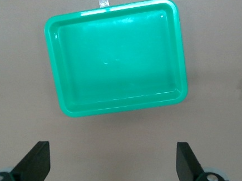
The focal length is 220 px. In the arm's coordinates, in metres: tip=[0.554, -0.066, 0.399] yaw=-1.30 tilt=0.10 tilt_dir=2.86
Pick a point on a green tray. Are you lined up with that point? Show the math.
Green tray: pixel (114, 58)
Where the gripper would land: (131, 62)
Error right in the image ≈ -0.044 m
Error up in the image ≈ 0.013 m
Image right, in the arm's axes = (cos(yaw), sin(yaw)) = (cos(-1.30), sin(-1.30)) = (0.267, -0.964)
Image up, in the arm's axes = (-sin(yaw), cos(yaw)) = (0.964, 0.267)
Move = error right × image right + error up × image up = -0.044 × (0.267, -0.964) + 0.013 × (0.964, 0.267) = (0.001, 0.046) m
New position = tip + move = (0.554, -0.066) + (0.001, 0.046) = (0.555, -0.020) m
Length of the move = √(0.001² + 0.046²) = 0.046 m
Lined up (within 0.02 m)? 0.046 ≥ 0.02, so no
